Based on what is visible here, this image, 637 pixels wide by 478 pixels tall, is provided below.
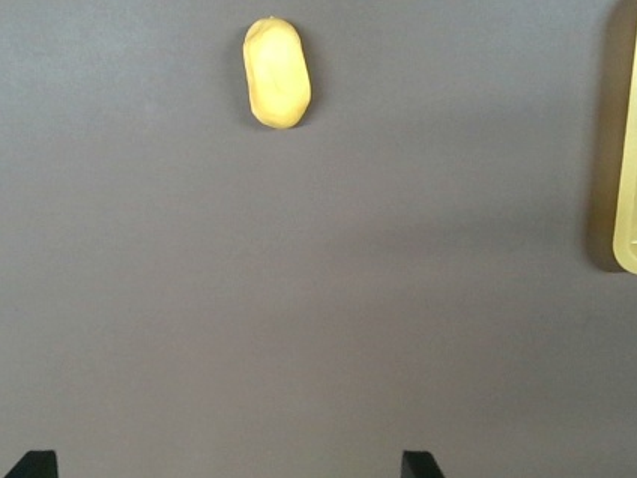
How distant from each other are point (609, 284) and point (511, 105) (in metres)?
0.21

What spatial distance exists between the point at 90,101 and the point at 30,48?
0.07 m

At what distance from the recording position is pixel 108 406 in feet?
2.05

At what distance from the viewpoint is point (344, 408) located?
2.083 feet

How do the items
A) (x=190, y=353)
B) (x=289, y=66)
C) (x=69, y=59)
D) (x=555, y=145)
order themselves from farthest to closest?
1. (x=190, y=353)
2. (x=555, y=145)
3. (x=69, y=59)
4. (x=289, y=66)

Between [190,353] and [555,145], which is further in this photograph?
[190,353]

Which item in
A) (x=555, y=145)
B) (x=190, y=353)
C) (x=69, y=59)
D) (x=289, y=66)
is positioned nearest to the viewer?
(x=289, y=66)

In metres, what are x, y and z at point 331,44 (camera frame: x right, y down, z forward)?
(0.010, -0.175, 0.538)

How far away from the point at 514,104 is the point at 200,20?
0.975ft

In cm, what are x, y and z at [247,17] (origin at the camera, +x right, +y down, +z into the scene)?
(-6.5, -19.9, 52.9)

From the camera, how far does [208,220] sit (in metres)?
0.57

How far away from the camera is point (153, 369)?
61.5 centimetres

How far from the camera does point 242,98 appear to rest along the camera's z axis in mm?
548

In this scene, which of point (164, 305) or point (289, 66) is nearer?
point (289, 66)

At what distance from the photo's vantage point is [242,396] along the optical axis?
0.63 metres

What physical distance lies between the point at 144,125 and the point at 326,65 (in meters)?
0.18

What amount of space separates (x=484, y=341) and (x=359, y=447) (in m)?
0.18

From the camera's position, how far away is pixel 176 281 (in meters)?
0.59

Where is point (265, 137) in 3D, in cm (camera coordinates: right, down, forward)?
(-5.2, -9.6, 55.8)

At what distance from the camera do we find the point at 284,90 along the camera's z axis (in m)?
0.49

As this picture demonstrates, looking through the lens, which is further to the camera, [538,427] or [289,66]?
[538,427]

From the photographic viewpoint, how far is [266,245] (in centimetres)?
58.4

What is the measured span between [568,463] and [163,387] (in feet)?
1.51
